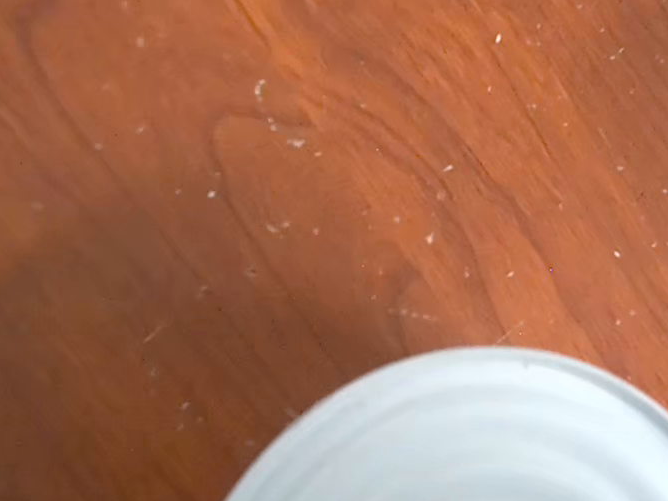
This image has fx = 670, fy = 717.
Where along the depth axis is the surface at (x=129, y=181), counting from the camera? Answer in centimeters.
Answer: 14.9 centimeters.
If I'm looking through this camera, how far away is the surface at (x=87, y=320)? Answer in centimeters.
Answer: 14.4 centimeters.
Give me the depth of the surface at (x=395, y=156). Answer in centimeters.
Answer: 16.4 centimeters.
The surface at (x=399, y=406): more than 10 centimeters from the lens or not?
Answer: No.
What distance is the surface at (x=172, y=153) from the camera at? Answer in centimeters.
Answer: 15.2 centimeters.
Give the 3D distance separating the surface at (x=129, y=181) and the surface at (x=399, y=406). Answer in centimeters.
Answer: 8.8 centimeters.
